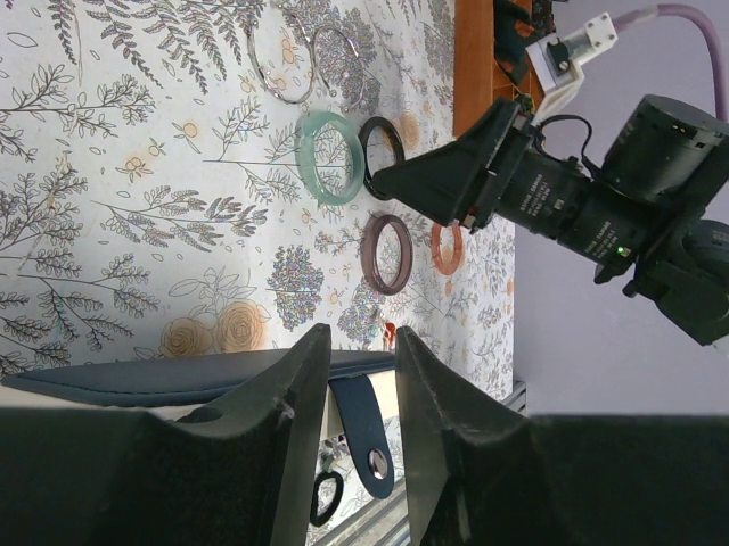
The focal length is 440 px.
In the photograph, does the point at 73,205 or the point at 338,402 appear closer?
the point at 338,402

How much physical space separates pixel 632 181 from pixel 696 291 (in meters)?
0.09

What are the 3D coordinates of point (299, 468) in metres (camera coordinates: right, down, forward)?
(-0.014, 0.038, 0.088)

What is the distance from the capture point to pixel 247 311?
0.965 feet

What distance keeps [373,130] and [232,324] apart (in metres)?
0.23

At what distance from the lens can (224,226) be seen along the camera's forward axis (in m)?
0.28

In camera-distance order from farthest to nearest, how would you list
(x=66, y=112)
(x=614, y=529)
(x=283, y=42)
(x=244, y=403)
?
(x=283, y=42), (x=66, y=112), (x=244, y=403), (x=614, y=529)

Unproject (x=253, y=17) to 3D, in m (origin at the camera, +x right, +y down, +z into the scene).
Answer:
(-0.076, -0.174, 0.291)

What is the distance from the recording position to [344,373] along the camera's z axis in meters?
0.16

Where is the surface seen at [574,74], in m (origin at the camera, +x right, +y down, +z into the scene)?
(0.150, -0.148, 0.316)

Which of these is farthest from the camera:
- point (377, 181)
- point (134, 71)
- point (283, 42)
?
point (377, 181)

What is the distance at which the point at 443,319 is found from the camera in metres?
0.54

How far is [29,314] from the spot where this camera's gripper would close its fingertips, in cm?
15.2

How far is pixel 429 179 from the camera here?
0.34 metres

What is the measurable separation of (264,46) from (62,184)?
167 mm

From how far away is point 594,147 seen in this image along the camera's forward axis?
764mm

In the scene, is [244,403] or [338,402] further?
[338,402]

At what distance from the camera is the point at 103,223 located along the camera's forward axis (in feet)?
0.71

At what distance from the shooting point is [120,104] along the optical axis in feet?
0.73

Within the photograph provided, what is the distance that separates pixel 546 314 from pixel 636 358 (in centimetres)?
16.2

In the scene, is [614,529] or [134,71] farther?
[134,71]

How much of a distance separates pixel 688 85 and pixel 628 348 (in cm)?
43.2

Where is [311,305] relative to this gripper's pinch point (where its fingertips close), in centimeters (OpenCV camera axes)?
(-4.0, 0.2, 19.7)

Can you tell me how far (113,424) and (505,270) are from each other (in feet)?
2.45

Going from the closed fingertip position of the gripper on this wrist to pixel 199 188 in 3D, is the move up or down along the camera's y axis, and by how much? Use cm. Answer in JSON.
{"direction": "up", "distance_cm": 7.2}

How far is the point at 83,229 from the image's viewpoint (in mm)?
211

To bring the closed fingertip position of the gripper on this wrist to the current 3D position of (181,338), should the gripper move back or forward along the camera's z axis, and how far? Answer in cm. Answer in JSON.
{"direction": "forward", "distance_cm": 10.5}
